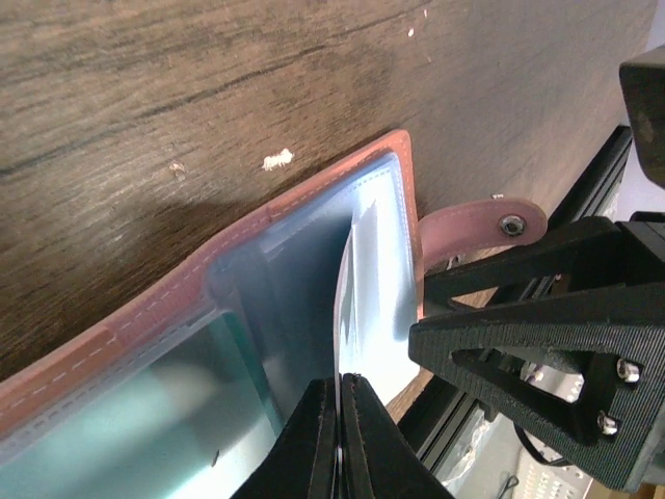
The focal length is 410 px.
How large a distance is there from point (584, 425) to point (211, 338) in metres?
0.122

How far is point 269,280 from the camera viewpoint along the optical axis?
9.6 centimetres

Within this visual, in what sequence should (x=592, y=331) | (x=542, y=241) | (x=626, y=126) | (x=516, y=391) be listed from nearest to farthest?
(x=592, y=331) → (x=516, y=391) → (x=542, y=241) → (x=626, y=126)

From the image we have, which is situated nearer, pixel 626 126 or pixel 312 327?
pixel 312 327

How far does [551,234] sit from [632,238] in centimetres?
2.7

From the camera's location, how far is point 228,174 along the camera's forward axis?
3.46 inches

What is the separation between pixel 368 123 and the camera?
0.387 feet

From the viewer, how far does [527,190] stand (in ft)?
0.824

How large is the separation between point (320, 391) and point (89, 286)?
0.156 feet

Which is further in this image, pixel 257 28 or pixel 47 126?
pixel 257 28

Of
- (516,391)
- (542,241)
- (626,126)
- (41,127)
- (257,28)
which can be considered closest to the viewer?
(41,127)

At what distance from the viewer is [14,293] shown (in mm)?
64

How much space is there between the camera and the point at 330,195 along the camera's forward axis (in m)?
0.109

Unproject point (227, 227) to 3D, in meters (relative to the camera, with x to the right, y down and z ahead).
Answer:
(-0.025, -0.006, 0.092)

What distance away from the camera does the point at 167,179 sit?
0.078m

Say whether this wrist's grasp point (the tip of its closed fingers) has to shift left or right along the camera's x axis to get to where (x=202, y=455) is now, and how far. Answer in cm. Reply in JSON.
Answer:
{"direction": "left", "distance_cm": 3.2}

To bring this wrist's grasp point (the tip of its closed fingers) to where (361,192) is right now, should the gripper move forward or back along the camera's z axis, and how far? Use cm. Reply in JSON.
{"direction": "forward", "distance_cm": 2.1}

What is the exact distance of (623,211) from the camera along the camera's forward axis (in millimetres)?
558

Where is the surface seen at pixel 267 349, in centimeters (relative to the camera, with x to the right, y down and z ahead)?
(-1.7, 2.4, 10.0)

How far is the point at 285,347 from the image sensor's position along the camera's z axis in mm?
104

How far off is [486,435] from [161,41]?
0.371 meters

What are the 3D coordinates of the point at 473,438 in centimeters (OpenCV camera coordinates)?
(10.5, 14.3, 31.2)

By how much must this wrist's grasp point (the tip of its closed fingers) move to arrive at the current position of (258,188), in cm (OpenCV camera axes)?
(-1.9, -5.0, 0.0)

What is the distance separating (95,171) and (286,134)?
0.141 ft

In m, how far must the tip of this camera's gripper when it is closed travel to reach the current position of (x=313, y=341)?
0.021

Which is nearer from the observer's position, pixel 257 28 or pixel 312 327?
pixel 257 28

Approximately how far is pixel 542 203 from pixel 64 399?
0.980 ft
